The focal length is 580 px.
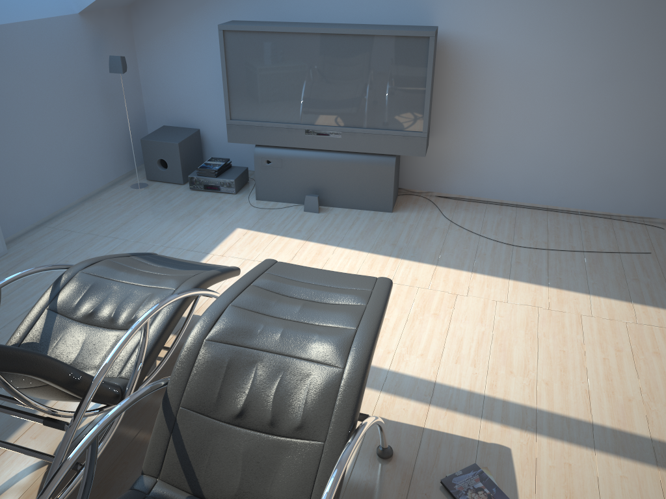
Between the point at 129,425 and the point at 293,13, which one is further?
the point at 293,13

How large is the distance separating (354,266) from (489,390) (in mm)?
1426

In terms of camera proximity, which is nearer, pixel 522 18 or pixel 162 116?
pixel 522 18

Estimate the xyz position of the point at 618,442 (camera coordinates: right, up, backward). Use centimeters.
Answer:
(129, -88, -261)

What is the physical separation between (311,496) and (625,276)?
2980mm

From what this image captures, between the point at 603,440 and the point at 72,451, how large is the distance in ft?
7.29

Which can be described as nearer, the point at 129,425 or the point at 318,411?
the point at 318,411

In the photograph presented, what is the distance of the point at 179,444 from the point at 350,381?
25.2 inches

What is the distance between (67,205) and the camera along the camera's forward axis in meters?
4.89

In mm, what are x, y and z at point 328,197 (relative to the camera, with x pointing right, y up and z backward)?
(-42, 442, -4933)

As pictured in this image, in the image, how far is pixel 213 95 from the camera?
5415 mm

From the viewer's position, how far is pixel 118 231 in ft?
14.9

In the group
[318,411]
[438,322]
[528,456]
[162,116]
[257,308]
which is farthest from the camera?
[162,116]

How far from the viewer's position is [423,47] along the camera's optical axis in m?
4.26

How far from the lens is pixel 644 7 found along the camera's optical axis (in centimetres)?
407

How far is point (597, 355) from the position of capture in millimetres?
3169

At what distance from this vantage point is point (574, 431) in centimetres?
268

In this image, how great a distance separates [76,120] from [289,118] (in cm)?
180

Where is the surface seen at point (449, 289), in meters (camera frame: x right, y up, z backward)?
(0.76, -0.26, -3.78)

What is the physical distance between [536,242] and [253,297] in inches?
109

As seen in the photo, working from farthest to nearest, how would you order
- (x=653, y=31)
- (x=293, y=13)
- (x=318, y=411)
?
(x=293, y=13)
(x=653, y=31)
(x=318, y=411)

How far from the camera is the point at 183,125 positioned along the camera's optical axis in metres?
5.66

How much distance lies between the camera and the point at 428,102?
14.5 feet
